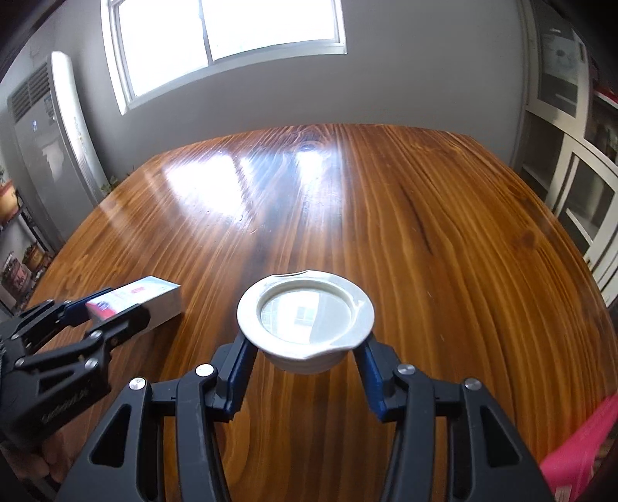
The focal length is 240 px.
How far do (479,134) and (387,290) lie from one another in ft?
4.128

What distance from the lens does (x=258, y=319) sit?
0.333ft

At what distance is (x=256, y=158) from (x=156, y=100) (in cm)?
115.2

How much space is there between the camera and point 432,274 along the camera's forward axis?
0.603ft

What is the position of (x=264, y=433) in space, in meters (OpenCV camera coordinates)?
(-0.025, 0.103, 0.117)

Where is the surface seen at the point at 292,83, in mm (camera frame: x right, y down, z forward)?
(-51, -818, 853)

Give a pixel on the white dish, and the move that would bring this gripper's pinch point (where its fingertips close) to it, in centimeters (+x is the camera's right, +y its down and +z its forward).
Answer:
[304, 315], offset (-0.1, -1.3, -2.2)

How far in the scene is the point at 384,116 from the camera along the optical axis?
905mm

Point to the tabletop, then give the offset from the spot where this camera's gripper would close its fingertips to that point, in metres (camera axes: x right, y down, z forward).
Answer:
(425, 231), offset (0.123, -0.070, 0.092)

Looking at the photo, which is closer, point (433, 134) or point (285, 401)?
point (285, 401)

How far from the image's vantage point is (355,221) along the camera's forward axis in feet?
0.795

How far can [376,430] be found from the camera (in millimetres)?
111

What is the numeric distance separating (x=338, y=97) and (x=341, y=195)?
90.8cm

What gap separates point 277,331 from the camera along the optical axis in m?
0.102

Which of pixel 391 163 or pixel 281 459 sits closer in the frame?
pixel 281 459

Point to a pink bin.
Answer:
[579,451]

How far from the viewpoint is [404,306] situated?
6.59 inches

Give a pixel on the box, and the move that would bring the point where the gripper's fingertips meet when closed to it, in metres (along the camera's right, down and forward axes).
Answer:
[150,299], offset (-0.112, -0.011, 0.016)

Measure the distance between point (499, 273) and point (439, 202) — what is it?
0.120 meters

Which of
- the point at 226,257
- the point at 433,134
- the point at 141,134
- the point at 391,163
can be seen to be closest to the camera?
the point at 226,257

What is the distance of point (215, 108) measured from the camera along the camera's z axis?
0.954m
